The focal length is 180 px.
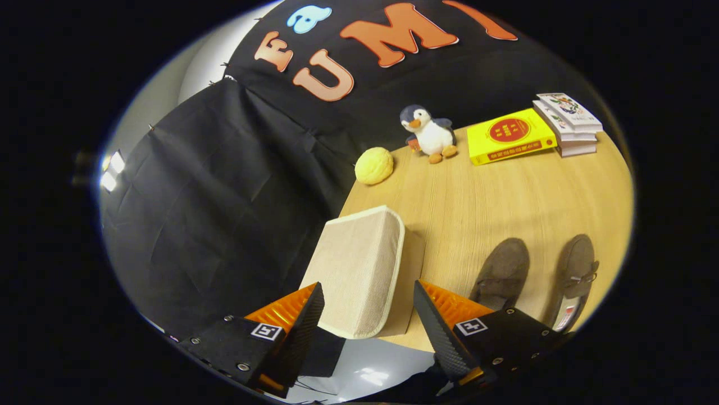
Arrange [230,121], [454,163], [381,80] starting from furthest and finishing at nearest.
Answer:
[230,121] → [381,80] → [454,163]

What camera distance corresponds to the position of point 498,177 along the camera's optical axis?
36.9 centimetres

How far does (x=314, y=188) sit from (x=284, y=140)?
0.443 metres

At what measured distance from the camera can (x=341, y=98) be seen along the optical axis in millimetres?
811

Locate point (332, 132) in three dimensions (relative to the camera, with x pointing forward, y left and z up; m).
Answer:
(1.107, 0.212, 0.586)

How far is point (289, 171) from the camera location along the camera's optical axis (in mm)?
1100

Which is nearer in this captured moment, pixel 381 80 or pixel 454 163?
pixel 454 163

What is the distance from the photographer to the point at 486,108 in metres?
0.535

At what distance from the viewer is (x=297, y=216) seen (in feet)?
3.627

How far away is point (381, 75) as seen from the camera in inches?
23.81

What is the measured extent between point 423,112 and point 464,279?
21.86 inches

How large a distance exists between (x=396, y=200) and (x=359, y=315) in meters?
0.432

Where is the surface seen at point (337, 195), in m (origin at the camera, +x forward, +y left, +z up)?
(1.285, 0.195, 0.117)

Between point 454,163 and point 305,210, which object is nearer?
point 454,163

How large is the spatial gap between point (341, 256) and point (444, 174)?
0.403m

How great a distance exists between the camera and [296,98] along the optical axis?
0.887 metres

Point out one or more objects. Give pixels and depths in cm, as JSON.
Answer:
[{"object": "penguin", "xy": [429, 134], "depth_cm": 52.9}, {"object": "yellow book", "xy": [510, 135], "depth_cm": 34.4}, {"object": "yellow ball", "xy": [374, 165], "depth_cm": 69.5}, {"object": "box", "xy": [359, 270], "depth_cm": 28.1}, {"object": "counter", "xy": [505, 197], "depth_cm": 32.9}]

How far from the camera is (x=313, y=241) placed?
1156mm
